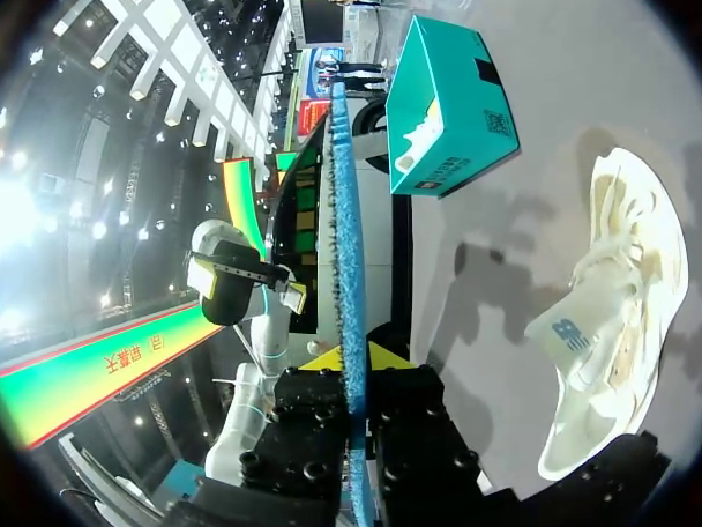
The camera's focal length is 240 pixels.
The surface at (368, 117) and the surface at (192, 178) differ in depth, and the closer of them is the surface at (368, 117).
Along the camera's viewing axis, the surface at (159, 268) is 4.4 metres out.
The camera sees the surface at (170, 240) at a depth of 4.7 metres.
